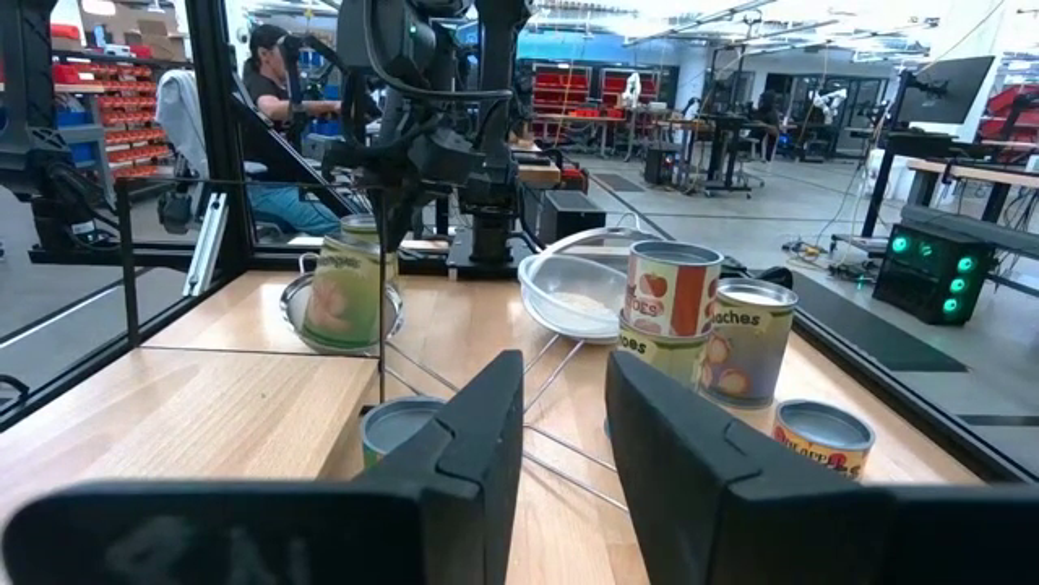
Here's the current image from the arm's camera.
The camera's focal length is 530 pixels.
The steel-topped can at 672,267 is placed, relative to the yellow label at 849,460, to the left in this shot.
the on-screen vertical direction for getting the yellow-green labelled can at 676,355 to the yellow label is down
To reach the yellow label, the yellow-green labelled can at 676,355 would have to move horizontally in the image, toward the right.
